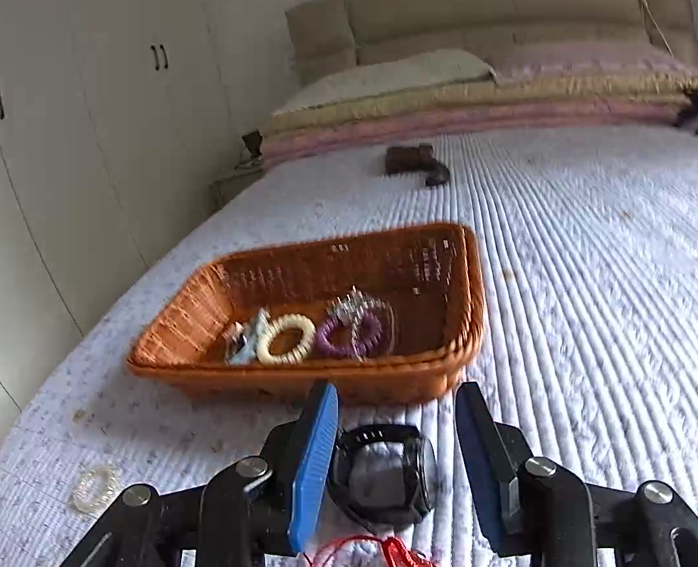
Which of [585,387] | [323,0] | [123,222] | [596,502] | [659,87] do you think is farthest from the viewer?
[323,0]

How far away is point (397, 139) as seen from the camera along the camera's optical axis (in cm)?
110.0

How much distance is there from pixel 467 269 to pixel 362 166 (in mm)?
686

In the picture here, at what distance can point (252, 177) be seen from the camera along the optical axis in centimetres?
176.3

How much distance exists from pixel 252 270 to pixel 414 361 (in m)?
0.26

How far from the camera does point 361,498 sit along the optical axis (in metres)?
0.21

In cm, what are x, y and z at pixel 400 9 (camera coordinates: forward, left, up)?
(138.7, -17.8, 115.4)

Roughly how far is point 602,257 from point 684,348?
6.10 inches

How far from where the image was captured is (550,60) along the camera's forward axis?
3.127 ft

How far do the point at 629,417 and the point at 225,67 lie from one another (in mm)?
2218

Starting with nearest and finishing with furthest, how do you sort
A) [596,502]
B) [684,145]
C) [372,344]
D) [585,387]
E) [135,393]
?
[596,502] < [585,387] < [372,344] < [135,393] < [684,145]

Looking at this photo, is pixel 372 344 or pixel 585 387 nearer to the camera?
pixel 585 387

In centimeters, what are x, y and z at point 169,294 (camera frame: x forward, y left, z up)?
(54.9, 26.6, -1.5)

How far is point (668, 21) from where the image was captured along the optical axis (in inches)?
40.58

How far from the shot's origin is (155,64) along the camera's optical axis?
4.665 ft

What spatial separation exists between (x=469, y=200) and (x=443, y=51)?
0.90 metres

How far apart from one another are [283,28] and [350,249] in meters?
1.81

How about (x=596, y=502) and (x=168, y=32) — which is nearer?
(x=596, y=502)

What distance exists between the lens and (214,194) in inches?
72.54

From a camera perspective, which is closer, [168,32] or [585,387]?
[585,387]

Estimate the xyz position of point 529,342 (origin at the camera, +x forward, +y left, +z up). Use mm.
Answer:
(287, -140, -46)

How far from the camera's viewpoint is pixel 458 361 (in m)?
0.21

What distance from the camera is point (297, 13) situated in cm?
150.6
